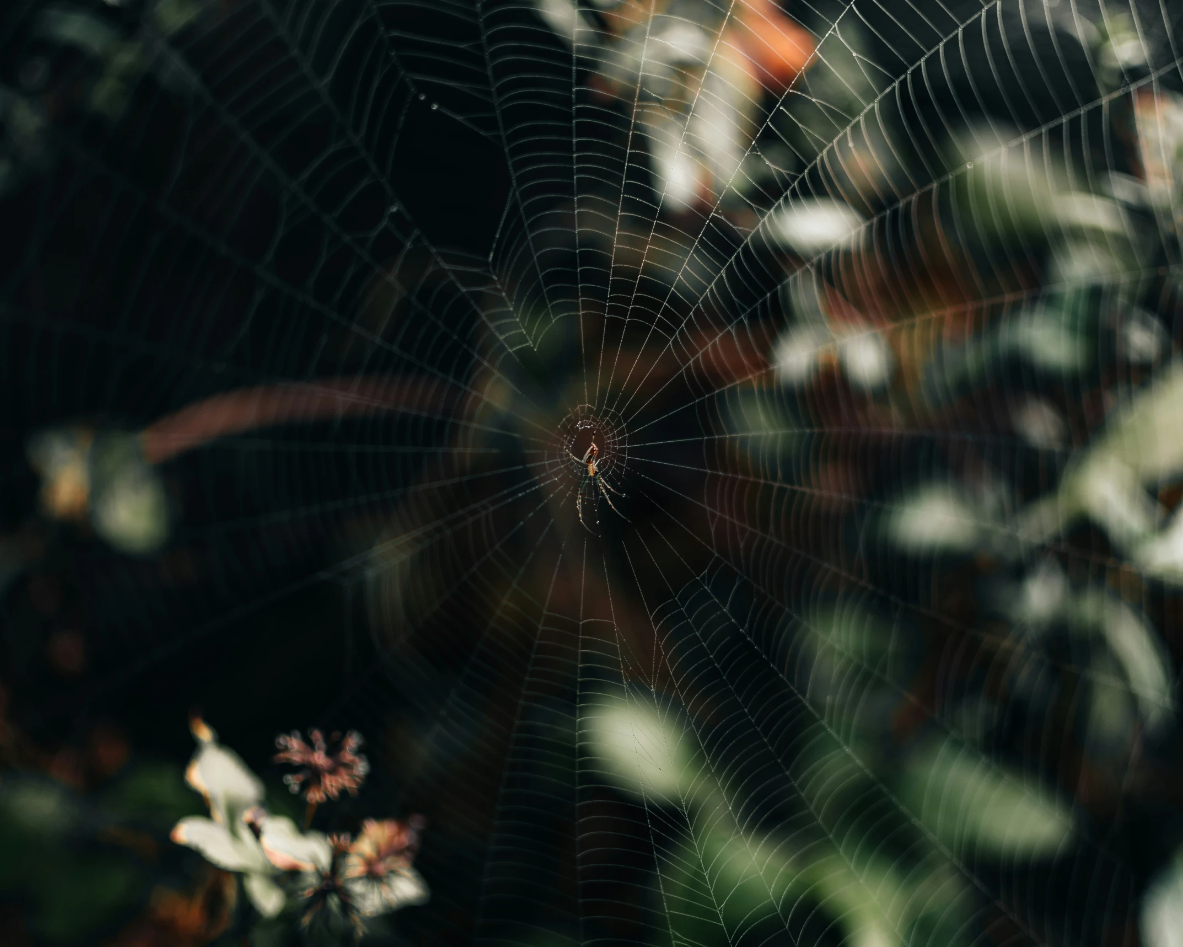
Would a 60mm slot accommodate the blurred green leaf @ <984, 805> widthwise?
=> yes
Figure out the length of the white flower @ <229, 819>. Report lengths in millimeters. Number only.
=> 38
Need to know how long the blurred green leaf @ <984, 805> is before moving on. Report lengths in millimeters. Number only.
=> 50
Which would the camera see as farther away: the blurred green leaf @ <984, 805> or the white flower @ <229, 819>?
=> blurred green leaf
